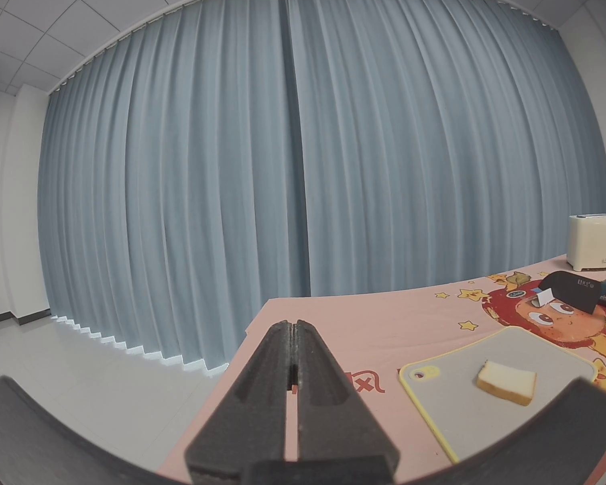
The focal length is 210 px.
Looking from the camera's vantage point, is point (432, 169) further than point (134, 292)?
No

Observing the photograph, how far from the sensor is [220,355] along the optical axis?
4.110 feet

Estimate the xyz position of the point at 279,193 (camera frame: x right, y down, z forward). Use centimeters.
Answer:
(-11.4, -24.1, 101.2)

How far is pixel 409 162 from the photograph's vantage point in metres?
0.964

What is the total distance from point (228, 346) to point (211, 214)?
825 mm

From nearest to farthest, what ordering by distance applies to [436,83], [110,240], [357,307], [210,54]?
1. [357,307]
2. [436,83]
3. [210,54]
4. [110,240]

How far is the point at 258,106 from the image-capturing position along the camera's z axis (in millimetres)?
976

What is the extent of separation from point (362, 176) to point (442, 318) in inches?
31.93

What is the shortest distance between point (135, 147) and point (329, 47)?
4.651ft

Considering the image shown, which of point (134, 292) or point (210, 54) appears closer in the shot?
point (210, 54)

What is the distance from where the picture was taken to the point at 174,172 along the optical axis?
108.2 centimetres

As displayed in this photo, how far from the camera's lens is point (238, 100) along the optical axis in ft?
3.214

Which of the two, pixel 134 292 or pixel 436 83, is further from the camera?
pixel 134 292

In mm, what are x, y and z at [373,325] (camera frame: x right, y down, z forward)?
(142, 166, 400)

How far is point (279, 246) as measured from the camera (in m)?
1.060

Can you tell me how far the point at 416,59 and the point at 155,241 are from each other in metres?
1.985

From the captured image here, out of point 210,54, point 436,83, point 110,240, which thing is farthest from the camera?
point 110,240

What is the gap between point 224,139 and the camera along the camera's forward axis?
102.1 cm

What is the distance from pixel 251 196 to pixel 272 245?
0.897 feet

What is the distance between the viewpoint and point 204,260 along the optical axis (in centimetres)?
114.9

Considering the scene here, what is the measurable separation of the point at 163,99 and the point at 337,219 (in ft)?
4.464

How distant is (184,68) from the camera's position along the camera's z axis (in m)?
0.977

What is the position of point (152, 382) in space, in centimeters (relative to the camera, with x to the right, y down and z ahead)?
(-94.6, 94.9, 102.4)
